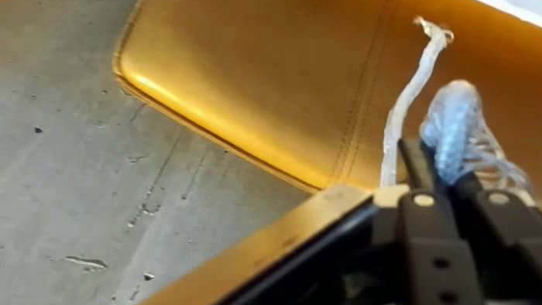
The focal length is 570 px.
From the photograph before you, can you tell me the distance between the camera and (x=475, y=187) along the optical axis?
13.5 centimetres

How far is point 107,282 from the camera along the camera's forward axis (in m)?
0.407

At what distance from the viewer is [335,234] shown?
0.371 ft

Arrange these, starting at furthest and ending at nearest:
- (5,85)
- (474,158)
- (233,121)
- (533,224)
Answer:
(5,85) → (233,121) → (474,158) → (533,224)

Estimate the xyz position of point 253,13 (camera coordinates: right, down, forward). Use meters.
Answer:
(-0.013, -0.105, 0.428)

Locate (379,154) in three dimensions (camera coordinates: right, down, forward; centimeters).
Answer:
(7.8, 0.1, 40.2)

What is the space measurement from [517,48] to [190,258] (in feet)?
1.106

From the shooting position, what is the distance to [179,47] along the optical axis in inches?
15.44

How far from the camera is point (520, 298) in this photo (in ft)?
0.343

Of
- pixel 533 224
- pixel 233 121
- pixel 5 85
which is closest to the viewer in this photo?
pixel 533 224

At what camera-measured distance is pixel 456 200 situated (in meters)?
0.134

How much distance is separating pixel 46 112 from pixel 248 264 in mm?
421

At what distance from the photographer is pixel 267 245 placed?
0.355 ft

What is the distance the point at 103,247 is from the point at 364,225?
339 millimetres

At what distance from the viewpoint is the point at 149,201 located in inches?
18.05

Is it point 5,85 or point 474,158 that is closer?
point 474,158

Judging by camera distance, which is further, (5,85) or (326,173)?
(5,85)

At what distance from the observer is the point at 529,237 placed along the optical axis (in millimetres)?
112

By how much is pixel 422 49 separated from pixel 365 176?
0.469 ft

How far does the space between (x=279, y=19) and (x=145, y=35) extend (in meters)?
0.103

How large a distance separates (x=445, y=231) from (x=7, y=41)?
491 mm

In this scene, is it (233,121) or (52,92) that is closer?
(233,121)

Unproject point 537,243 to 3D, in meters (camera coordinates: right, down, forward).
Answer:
(0.051, 0.018, 0.105)
